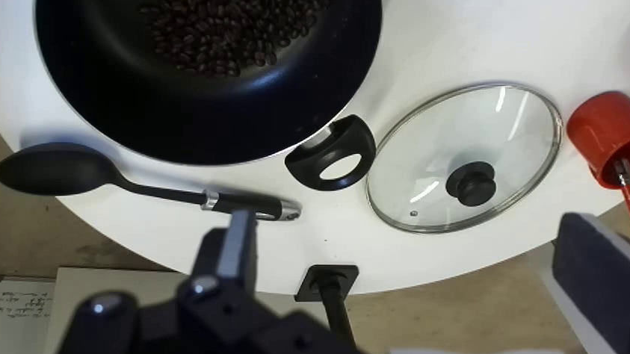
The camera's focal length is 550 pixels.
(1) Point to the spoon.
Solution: (x=84, y=169)
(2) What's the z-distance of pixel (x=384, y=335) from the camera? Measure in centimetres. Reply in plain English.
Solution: Estimated at 252.2 cm.
